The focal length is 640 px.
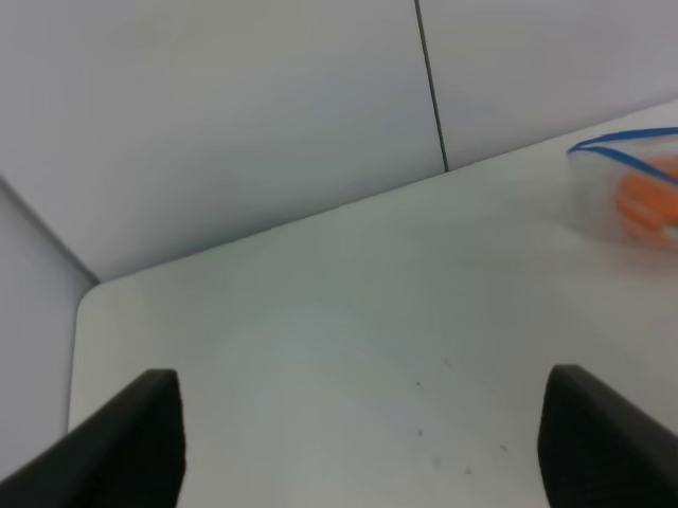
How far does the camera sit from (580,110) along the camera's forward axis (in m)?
0.711

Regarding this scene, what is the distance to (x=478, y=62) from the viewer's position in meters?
0.648

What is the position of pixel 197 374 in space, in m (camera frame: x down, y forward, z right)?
(0.103, 0.573, -0.131)

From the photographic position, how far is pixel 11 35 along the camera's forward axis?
545mm

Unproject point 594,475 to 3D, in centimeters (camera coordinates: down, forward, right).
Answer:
(3.4, 10.1, 3.9)

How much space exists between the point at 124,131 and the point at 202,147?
0.076m

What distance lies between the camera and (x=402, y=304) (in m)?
0.565

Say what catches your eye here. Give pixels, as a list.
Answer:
- bag (636, 180)

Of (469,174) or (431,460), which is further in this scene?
(469,174)

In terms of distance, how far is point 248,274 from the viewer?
2.177 ft

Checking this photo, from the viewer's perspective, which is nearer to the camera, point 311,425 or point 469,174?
point 311,425

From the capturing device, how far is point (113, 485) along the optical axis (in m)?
0.093

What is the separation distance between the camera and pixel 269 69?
608mm

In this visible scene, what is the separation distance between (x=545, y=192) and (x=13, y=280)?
53.1 cm

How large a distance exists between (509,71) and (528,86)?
1.24 inches

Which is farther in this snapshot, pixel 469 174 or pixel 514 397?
pixel 469 174

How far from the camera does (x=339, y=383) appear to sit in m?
0.515

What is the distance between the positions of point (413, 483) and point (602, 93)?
0.483 m
